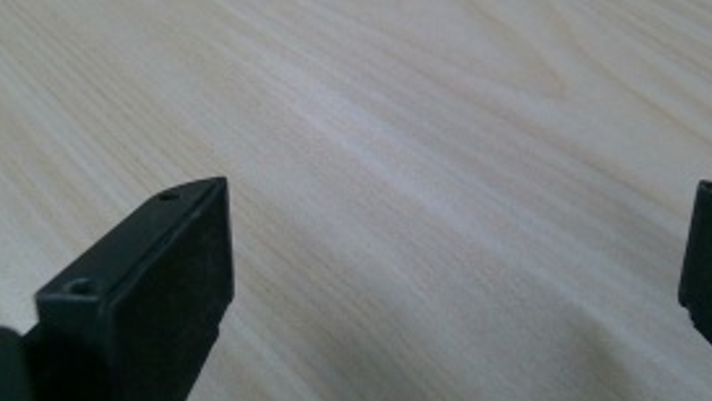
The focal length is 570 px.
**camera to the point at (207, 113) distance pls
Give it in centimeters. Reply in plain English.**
Its depth is about 15.5 cm.

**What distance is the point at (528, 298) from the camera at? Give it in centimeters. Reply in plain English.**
That's 12.4 cm.

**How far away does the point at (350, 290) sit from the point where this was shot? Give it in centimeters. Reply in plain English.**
Approximately 12.9 cm.

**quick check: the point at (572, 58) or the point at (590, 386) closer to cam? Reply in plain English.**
The point at (590, 386) is closer to the camera.

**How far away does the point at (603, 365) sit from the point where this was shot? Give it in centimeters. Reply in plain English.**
About 11.6 cm.

